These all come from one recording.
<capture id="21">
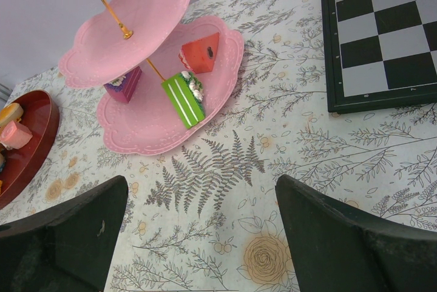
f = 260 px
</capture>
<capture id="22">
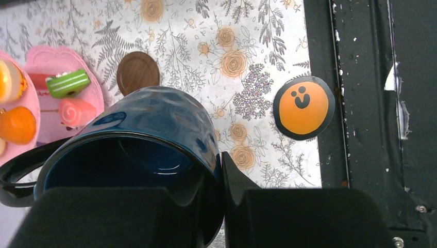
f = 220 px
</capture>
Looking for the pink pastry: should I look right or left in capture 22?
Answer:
Left
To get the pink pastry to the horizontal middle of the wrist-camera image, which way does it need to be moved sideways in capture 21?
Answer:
Right
